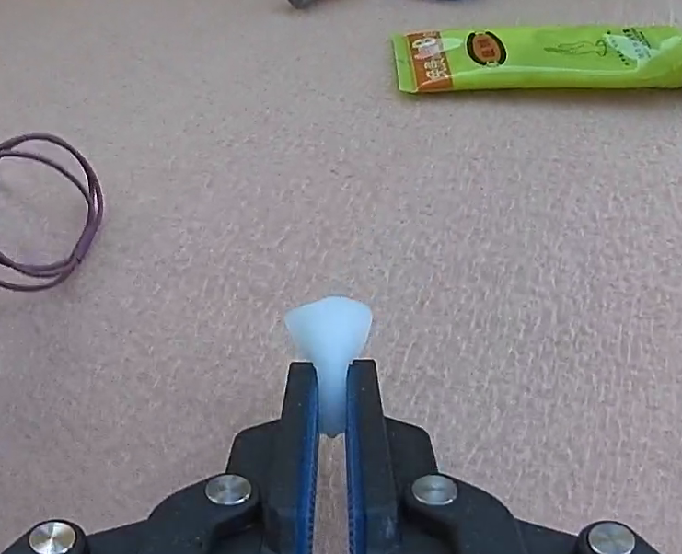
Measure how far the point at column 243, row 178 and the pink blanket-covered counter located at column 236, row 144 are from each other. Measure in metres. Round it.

around 0.02 metres

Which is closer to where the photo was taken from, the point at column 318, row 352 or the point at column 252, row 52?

the point at column 318, row 352

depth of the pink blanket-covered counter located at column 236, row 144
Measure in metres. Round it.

around 0.21 metres

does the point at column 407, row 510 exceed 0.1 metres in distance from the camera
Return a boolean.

false

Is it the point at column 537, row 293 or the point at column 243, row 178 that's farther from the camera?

the point at column 243, row 178

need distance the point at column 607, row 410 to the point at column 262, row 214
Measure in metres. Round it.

around 0.12 metres

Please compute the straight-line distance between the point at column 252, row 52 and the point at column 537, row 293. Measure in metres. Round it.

around 0.16 metres

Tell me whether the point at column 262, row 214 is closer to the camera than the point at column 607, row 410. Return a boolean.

false

